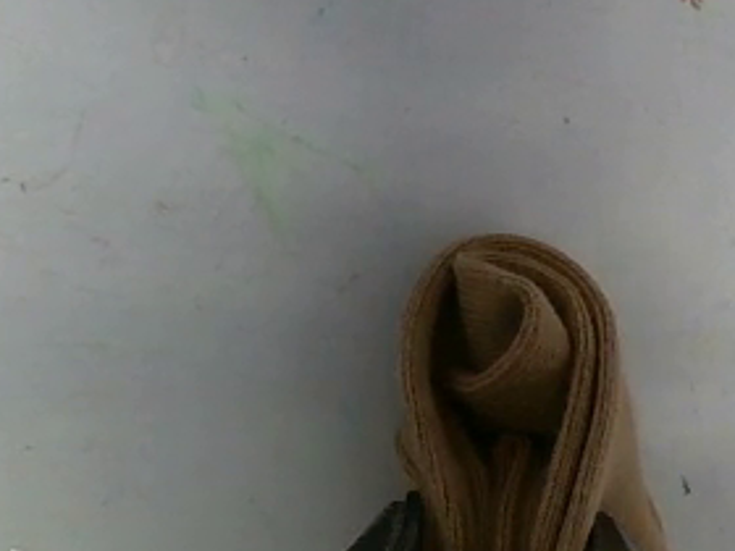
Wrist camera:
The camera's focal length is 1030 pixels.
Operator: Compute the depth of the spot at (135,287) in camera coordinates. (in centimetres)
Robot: Approx. 14.3 centimetres.
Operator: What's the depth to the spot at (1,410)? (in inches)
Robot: Approx. 5.7 inches.
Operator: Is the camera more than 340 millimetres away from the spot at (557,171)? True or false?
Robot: False.
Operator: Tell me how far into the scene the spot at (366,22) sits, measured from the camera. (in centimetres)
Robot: Approx. 13.7 centimetres.
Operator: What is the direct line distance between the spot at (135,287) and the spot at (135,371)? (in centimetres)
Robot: Approx. 1.2 centimetres.
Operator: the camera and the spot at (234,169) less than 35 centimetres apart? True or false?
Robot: True.
